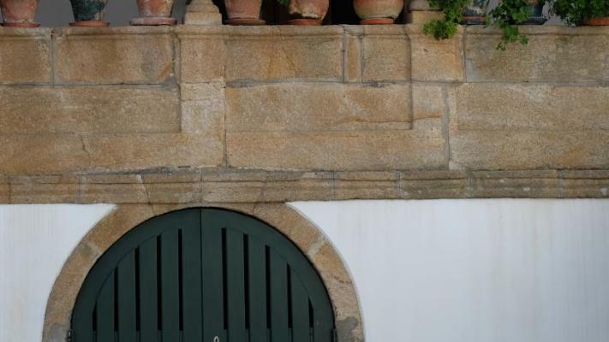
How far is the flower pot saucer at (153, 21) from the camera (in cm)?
755.1
